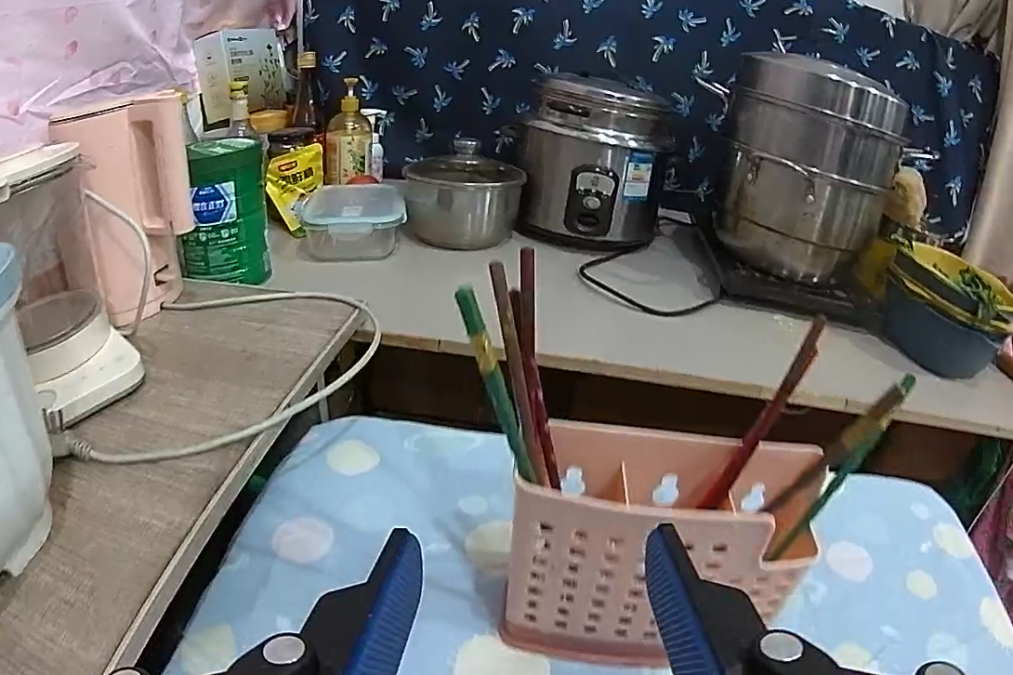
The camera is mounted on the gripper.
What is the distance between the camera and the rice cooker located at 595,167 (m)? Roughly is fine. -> 0.79 meters
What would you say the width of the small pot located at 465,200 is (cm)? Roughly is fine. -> 17 centimeters
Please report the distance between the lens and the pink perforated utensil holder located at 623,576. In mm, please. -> 301 millimeters
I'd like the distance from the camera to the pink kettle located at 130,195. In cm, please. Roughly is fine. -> 45 centimeters
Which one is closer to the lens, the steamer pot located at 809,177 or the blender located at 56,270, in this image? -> The blender
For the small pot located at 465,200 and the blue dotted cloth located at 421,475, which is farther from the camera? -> The small pot
